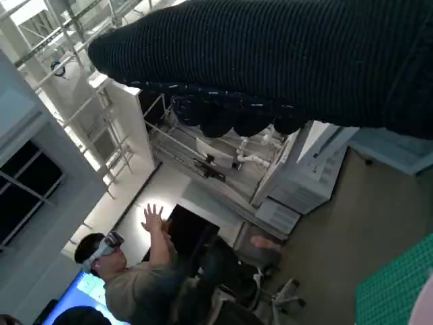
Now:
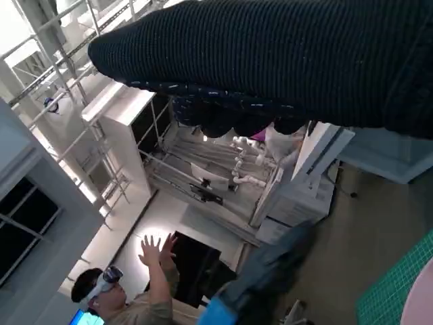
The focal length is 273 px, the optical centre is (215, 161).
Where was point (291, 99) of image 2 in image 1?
on the gripper
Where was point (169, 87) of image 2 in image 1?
on the gripper
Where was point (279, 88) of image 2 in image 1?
on the gripper
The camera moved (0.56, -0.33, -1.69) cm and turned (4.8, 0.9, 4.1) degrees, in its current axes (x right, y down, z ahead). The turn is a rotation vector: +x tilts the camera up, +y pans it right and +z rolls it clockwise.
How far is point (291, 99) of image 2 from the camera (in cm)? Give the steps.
In image 1: it moves with the camera, so can't triangulate
Depth: about 7.1 cm
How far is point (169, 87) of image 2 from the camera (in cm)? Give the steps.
In image 1: it moves with the camera, so can't triangulate
Depth: about 8.3 cm
